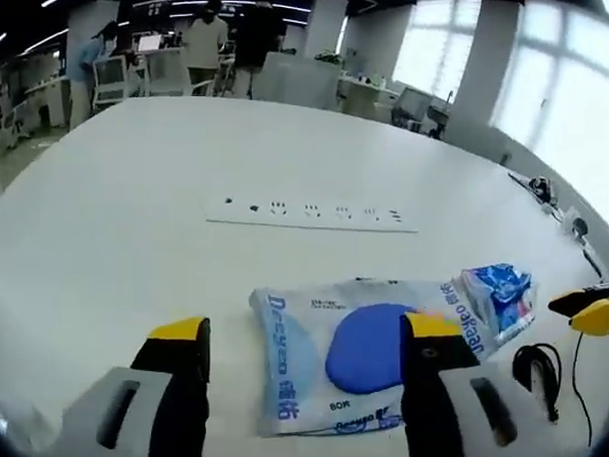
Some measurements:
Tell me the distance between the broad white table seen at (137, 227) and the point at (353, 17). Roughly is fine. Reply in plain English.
~7.2m
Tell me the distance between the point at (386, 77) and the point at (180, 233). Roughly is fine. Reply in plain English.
~4.8m
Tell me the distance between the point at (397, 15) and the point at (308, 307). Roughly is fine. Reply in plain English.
~5.3m
